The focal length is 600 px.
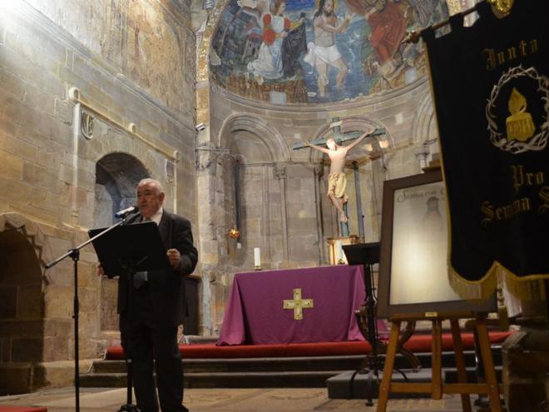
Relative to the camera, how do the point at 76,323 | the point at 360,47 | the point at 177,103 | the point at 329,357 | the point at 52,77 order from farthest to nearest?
1. the point at 360,47
2. the point at 177,103
3. the point at 52,77
4. the point at 329,357
5. the point at 76,323

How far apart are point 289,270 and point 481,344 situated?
182 inches

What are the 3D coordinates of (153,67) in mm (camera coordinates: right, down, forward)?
(-2302, -2641, 11255)

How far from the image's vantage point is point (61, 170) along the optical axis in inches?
324

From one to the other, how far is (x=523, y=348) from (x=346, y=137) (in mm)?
9475

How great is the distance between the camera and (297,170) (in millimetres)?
14402

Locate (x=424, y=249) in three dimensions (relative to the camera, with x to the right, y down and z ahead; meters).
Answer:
(0.91, 0.26, 3.66)

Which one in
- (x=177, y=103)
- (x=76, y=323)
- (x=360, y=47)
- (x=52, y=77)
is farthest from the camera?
(x=360, y=47)

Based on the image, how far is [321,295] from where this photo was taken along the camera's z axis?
7.62m

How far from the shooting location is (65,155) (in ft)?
27.4

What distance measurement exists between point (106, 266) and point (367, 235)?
35.9 ft

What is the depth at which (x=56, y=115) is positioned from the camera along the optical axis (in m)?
8.25

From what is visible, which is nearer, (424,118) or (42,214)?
(42,214)

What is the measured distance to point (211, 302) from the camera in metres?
12.0

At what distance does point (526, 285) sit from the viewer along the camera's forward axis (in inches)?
135

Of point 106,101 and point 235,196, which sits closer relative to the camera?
point 106,101

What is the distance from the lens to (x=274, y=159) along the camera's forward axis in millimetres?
14375

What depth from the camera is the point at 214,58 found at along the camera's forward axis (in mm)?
13536

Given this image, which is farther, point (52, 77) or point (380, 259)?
point (52, 77)

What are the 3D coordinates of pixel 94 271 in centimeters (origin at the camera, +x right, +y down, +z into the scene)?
(-264, 97, 865)

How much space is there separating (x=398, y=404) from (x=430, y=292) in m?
1.65

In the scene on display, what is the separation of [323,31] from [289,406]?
1138cm

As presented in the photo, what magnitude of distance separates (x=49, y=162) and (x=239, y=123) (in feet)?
21.7
